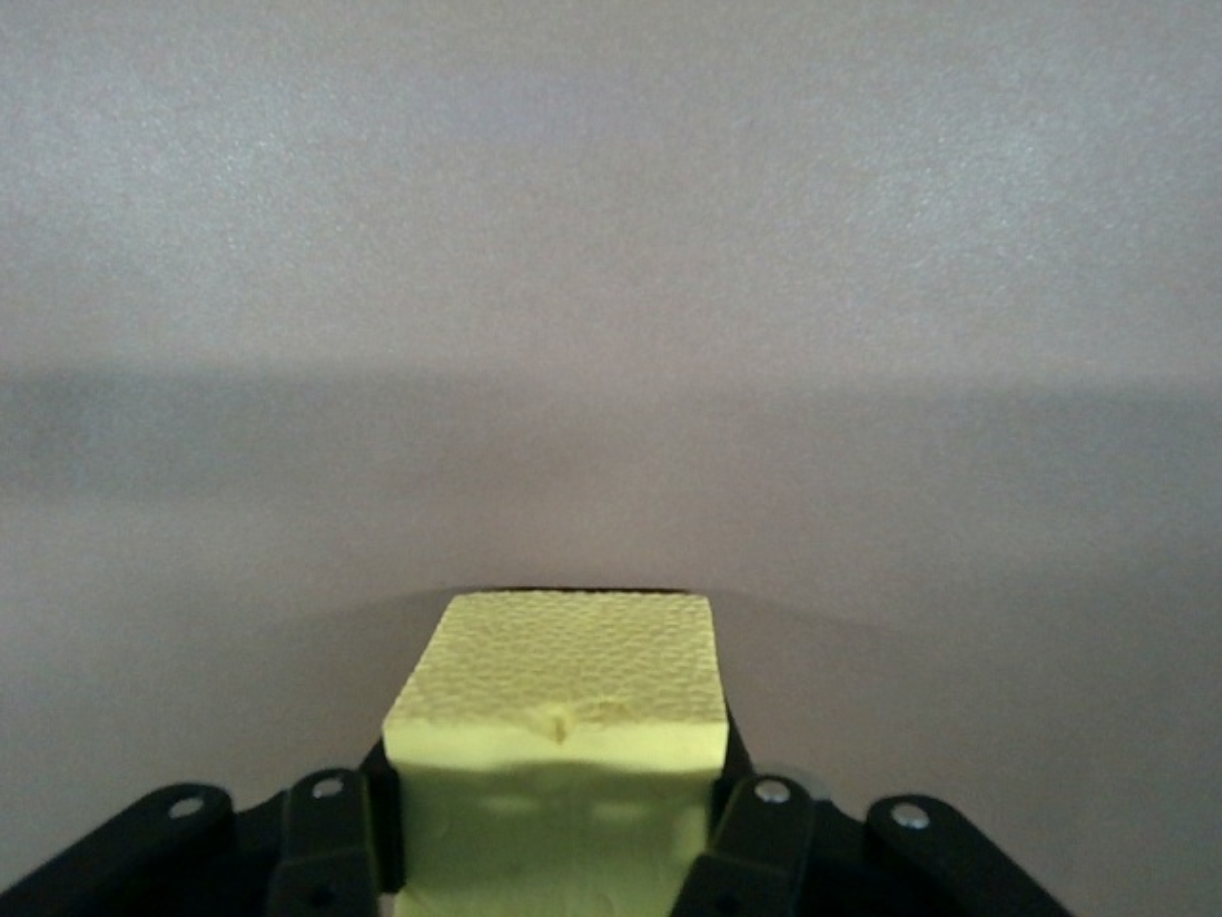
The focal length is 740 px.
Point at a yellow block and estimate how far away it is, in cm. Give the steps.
Location: (554, 730)
Endpoints: (388, 754), (724, 754)
Apparent size = 724 − 388 = 336 px
Real size ≈ 5.6 cm
Depth = focal length × real size ÷ apparent size = 740 × 5.6 ÷ 336 = 12.3 cm
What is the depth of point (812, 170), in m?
0.16
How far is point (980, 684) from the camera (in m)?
0.18
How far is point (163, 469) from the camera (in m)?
0.17
